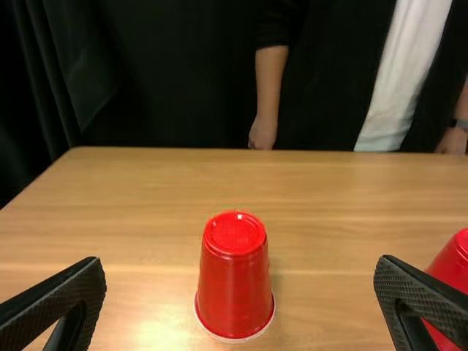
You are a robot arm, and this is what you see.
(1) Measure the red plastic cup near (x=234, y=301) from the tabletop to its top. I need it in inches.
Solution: 4.4 inches.
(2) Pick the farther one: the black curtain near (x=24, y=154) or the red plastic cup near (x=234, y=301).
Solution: The black curtain.
